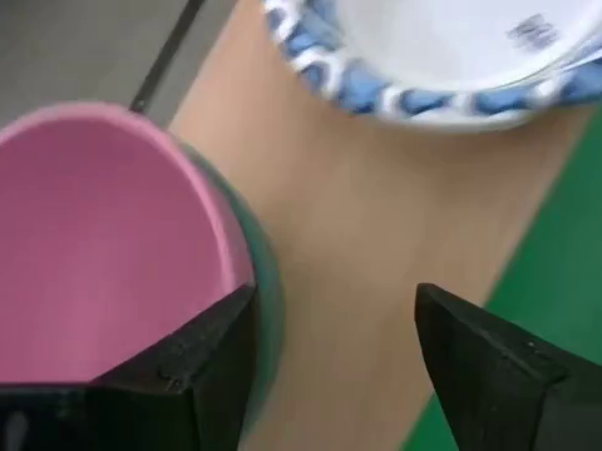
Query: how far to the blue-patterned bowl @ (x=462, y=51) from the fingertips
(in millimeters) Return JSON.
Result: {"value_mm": 141}
